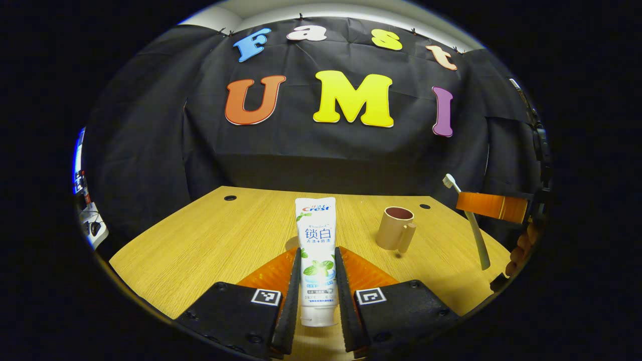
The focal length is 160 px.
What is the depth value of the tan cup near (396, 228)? 11.5 in
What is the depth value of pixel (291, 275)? 3.8 in
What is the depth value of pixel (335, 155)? 24.7 in
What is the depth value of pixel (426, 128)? 22.2 in
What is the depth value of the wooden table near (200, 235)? 11.8 in
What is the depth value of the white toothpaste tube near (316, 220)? 5.3 in
